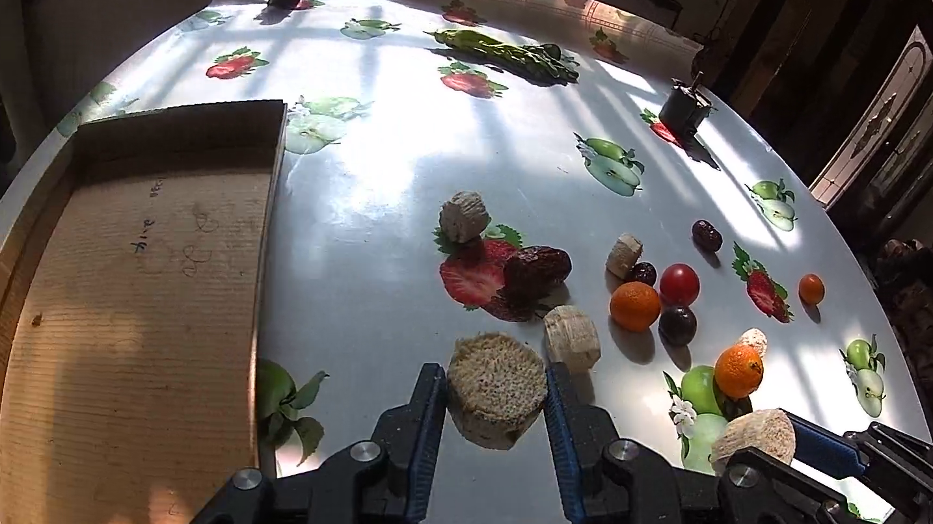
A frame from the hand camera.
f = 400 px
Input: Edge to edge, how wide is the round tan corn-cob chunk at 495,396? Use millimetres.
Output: I'd put it at 27 millimetres.
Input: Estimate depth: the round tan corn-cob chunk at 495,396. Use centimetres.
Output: It's roughly 10.5 centimetres from the lens.
